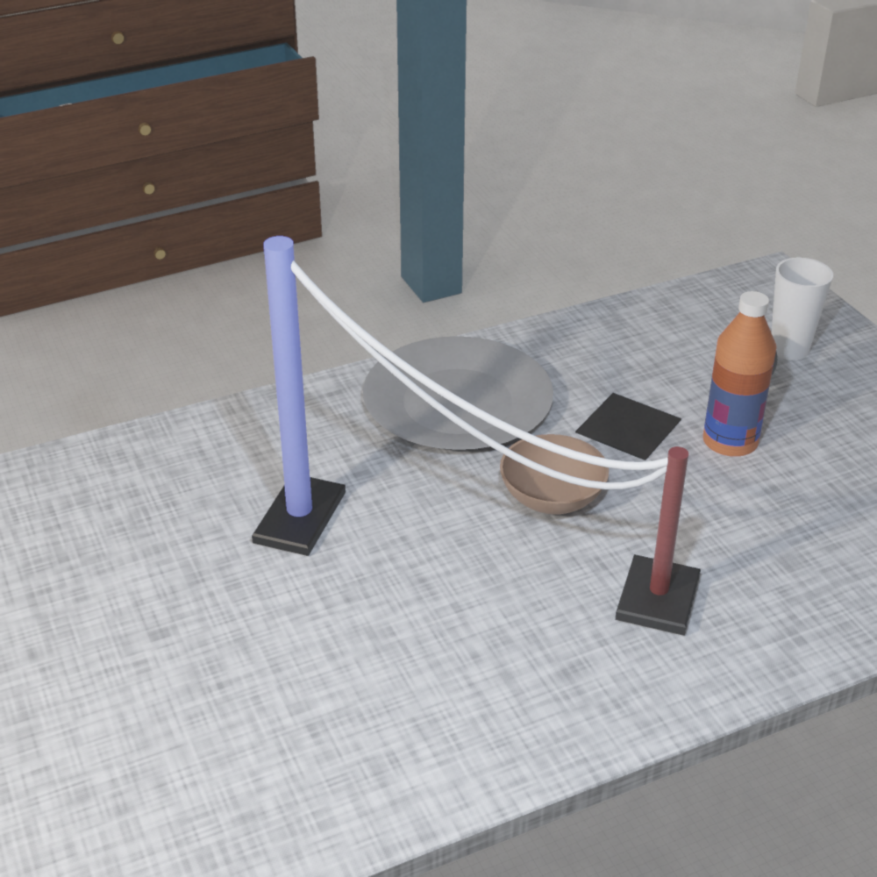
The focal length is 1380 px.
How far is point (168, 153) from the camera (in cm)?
323.8
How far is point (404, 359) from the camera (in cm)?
168.9
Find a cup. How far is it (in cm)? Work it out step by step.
Pixel: (798, 304)
Opposite edges: (798, 358), (805, 258)
Size in pixels = √((805 - 798)² + (358 - 258)²) = 100 px
True size ≈ 12.3 cm
Depth = focal length · true size / size in pixels = 1380 · 12.3 / 100 = 169.7 cm
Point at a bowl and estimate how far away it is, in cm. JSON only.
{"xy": [549, 488], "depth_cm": 151.5}
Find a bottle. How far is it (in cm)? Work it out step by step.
Pixel: (740, 380)
Opposite edges: (713, 369), (770, 378)
Size in pixels = √((770 - 713)² + (378 - 369)²) = 58 px
True size ≈ 6.2 cm
Depth = focal length · true size / size in pixels = 1380 · 6.2 / 58 = 147.5 cm
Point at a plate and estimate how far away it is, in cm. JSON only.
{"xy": [470, 378], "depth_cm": 167.6}
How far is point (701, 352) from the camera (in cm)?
172.8
